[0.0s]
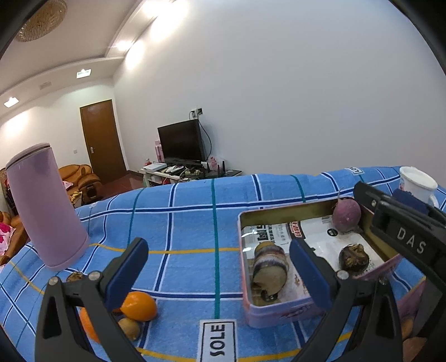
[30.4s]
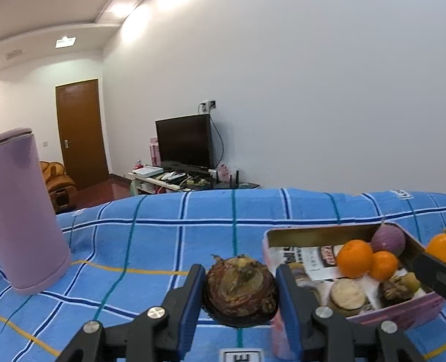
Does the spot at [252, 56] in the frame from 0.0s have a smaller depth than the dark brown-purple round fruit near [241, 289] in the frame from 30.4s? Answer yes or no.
No
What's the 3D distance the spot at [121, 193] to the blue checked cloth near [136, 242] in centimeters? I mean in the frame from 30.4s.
325.7
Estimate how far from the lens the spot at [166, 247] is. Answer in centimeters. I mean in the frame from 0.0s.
25.4
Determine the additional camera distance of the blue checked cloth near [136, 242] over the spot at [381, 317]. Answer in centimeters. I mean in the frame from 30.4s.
18.7
